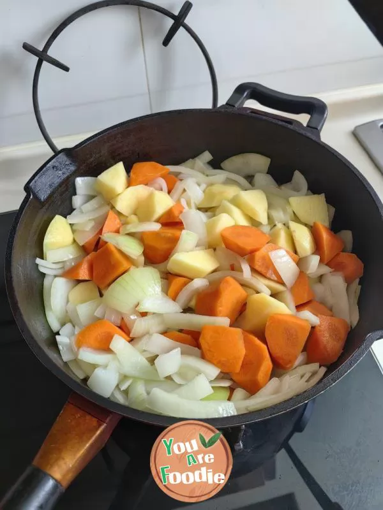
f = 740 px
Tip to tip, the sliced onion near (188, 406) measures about 7 centimeters.
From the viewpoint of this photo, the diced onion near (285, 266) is 62 centimeters away.
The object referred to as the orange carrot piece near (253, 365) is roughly 4 centimeters long.
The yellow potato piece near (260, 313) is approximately 3 centimeters in width.
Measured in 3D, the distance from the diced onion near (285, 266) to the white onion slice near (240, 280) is 4 centimeters.
